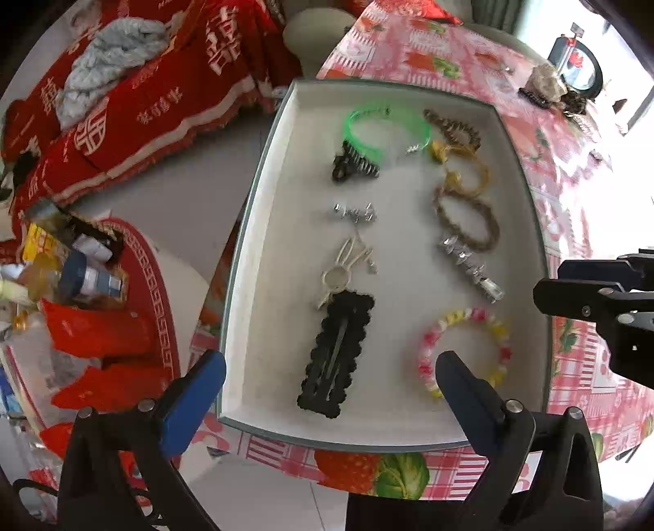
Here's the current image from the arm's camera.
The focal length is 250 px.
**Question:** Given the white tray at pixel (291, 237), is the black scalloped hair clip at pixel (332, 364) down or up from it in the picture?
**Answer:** down

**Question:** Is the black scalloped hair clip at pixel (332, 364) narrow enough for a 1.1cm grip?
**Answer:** Nope.

